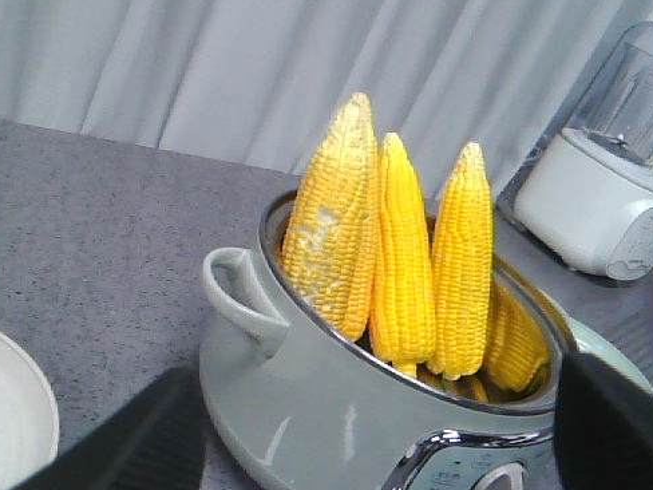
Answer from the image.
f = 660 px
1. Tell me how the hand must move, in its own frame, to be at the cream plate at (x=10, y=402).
Left: 0.20 metres; down: 0.15 metres; forward: 0.22 metres.
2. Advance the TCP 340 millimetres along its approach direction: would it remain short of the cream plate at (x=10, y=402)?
No.
